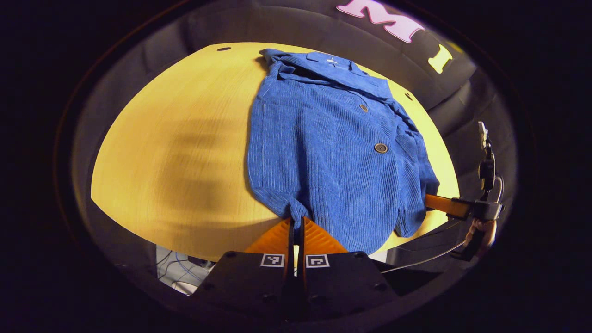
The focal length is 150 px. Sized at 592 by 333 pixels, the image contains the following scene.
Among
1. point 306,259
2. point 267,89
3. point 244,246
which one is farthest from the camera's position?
point 267,89

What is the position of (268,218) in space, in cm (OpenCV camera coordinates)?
(-2.8, 5.8, 14.7)

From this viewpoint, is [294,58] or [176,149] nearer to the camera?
[176,149]

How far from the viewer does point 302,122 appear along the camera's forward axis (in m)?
0.188

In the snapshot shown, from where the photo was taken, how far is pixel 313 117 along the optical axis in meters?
0.198

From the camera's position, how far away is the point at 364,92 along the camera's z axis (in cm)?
26.5

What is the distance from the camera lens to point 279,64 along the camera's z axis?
0.718ft

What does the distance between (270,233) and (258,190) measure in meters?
0.055

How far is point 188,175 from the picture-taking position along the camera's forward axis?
0.141 metres

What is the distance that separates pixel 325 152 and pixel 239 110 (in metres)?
0.139

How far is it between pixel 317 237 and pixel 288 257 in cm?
3.6

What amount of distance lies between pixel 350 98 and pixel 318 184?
0.218m

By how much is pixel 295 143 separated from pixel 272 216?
0.101 m

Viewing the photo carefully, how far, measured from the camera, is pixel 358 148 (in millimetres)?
202

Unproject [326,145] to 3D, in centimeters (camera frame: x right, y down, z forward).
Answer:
(4.1, -3.6, 18.7)

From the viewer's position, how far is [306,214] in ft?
0.477

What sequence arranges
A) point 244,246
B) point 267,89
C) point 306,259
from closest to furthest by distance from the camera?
point 306,259, point 244,246, point 267,89

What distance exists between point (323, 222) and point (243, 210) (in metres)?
0.085

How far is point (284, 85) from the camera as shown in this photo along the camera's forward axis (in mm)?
221

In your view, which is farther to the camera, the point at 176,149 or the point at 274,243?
the point at 176,149

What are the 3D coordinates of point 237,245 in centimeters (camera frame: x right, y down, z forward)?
(-6.1, 9.1, 13.0)

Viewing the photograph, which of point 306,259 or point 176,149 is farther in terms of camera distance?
point 176,149

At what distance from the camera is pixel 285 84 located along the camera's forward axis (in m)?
0.223
